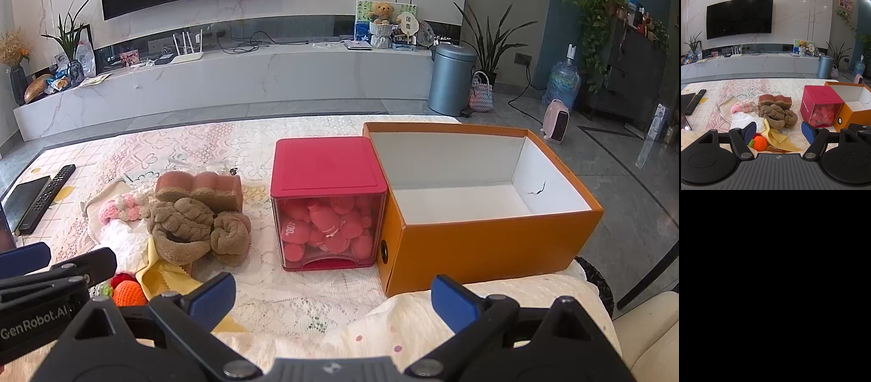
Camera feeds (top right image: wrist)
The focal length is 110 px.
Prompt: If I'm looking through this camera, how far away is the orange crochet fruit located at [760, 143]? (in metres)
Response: Estimated at 0.255 metres.

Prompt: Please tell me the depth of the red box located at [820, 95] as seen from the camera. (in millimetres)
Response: Maybe 346 millimetres.

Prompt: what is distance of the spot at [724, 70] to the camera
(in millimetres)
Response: I'd say 1746 millimetres.

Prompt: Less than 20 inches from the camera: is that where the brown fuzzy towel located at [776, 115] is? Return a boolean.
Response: true

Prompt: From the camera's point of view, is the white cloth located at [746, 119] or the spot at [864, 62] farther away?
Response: I'd go with the spot at [864, 62].

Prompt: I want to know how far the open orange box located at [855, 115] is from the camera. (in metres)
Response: Roughly 0.283 metres from the viewpoint.

